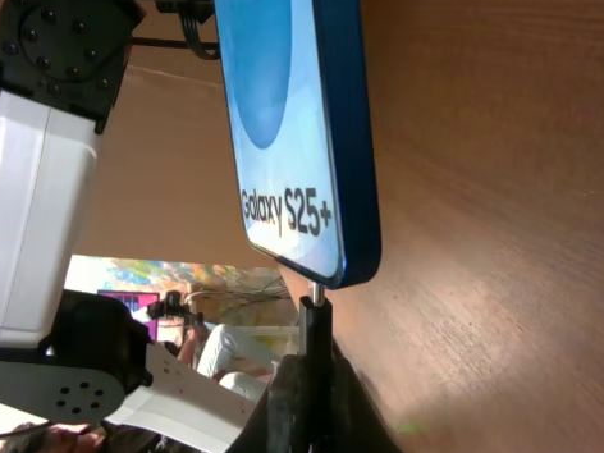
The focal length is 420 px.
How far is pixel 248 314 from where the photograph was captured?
2.60 meters

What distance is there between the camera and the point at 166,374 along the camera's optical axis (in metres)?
0.40

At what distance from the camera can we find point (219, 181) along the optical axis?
0.91 metres

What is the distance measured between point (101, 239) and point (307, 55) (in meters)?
0.92

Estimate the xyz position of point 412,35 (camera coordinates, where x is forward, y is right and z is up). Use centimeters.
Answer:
(54.6, 14.9, 25.6)

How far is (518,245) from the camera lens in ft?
1.18

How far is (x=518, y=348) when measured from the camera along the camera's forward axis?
351mm

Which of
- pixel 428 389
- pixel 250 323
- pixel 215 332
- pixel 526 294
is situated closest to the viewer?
pixel 526 294

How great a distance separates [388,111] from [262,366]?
184.9 centimetres

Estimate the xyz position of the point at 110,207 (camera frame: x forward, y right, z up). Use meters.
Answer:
(0.871, -0.391, 0.038)

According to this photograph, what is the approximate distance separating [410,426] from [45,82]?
487 millimetres

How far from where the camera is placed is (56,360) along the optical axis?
31.5cm

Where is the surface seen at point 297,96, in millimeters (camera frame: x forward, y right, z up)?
(75, -1, 24)

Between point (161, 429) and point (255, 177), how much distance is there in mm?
369

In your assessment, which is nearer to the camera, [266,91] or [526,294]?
[266,91]

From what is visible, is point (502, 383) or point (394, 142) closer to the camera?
point (502, 383)

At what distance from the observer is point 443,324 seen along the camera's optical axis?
0.45m

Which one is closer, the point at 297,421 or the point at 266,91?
the point at 297,421

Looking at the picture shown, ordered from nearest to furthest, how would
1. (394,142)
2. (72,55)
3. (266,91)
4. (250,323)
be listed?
1. (266,91)
2. (72,55)
3. (394,142)
4. (250,323)

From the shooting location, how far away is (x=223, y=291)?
274.6 cm

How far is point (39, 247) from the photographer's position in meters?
0.28

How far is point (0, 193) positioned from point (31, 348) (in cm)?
12.3

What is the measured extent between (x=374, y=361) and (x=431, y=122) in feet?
1.08
